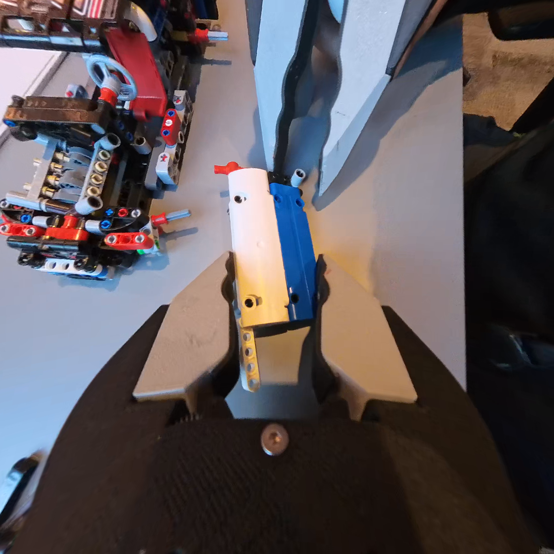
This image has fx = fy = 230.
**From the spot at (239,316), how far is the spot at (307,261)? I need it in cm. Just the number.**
5.4

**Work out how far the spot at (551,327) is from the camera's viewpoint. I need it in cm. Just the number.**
11.6

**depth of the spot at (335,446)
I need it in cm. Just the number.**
4.9

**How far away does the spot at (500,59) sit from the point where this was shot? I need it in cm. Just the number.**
106.4

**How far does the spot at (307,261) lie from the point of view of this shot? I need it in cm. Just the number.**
14.0

